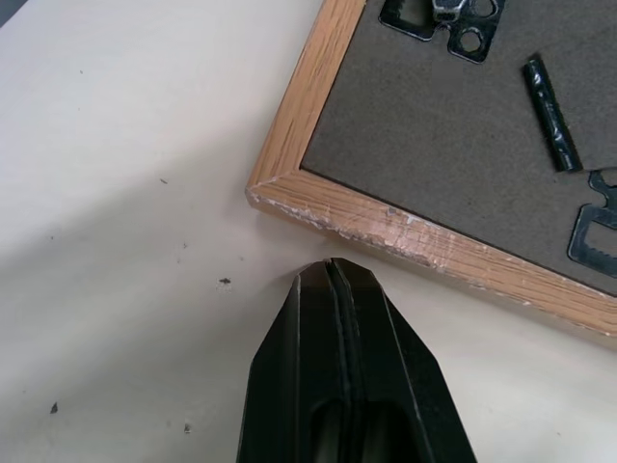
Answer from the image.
[INFO] distance from camera to the spot at pixel (584, 319) (cm): 9
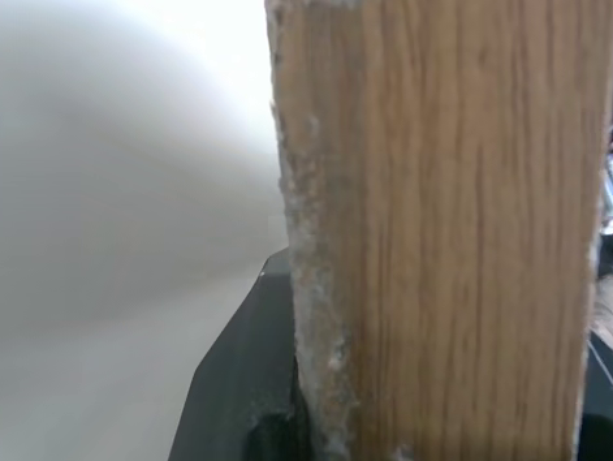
[INFO] distance from camera to the spot at pixel (211, 406) (cm): 6
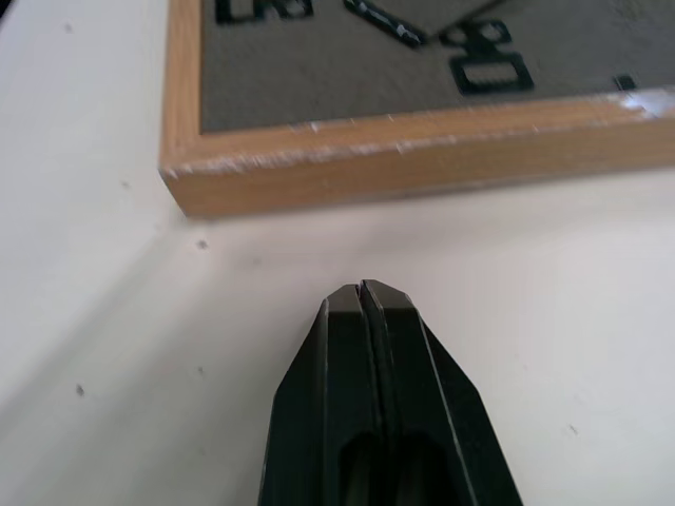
[INFO] distance from camera to the spot at pixel (539, 144) (cm): 11
